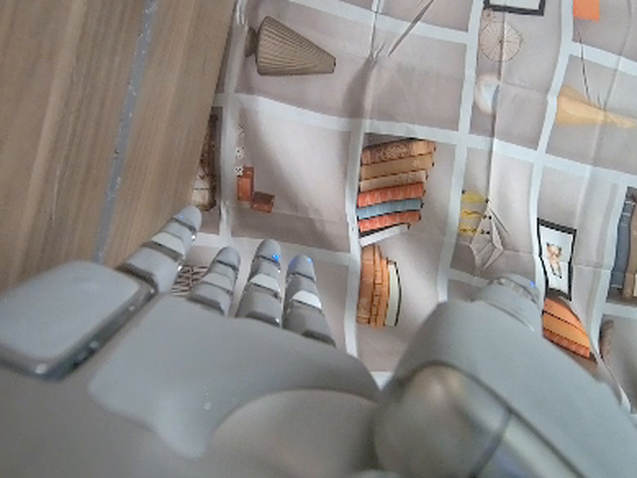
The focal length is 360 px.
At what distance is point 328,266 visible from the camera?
55.0cm

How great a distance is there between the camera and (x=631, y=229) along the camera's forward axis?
0.638 metres

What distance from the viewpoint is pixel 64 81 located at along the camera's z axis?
0.179m

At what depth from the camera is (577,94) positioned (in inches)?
23.30

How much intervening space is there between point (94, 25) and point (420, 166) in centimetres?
45.1

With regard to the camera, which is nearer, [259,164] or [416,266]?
[259,164]

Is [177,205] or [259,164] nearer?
[177,205]

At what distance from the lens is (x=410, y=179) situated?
21.91 inches

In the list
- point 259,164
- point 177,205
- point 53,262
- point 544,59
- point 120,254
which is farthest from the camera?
point 544,59

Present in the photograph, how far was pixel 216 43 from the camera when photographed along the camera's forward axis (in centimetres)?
46.1

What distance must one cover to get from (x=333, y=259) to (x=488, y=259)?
9.25 inches

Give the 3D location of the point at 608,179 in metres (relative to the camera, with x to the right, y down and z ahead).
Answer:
(0.468, -0.090, 0.623)

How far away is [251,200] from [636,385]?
0.709 metres

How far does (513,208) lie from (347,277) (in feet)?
0.879

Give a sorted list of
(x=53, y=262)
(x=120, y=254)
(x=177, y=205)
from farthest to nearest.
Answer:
(x=177, y=205), (x=120, y=254), (x=53, y=262)

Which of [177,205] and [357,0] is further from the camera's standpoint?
[357,0]

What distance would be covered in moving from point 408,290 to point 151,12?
1.555ft

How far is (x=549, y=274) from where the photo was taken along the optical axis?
23.08 inches

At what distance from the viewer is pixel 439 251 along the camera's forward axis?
1.892ft

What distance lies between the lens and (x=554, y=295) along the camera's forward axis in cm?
58.0

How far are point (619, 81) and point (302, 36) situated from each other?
1.660ft

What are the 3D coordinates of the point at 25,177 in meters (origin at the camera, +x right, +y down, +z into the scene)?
(-0.141, -0.027, 0.165)

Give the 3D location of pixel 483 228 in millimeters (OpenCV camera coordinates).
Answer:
(245, -15, 560)
